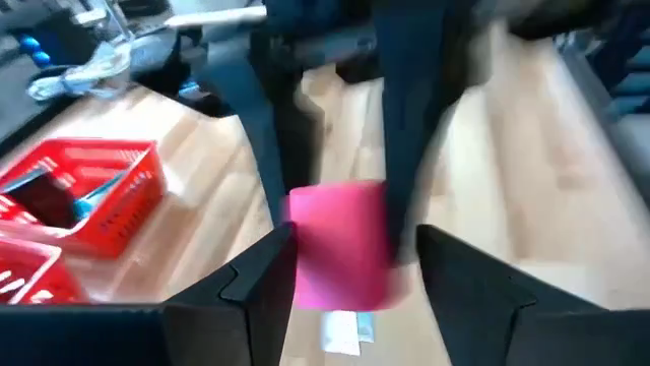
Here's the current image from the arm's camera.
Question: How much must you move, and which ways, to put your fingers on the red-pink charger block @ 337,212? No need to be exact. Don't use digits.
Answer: Left: seven millimetres; up: twelve millimetres; back: three millimetres.

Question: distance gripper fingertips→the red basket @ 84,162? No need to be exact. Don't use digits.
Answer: Three hundred ninety-three millimetres.

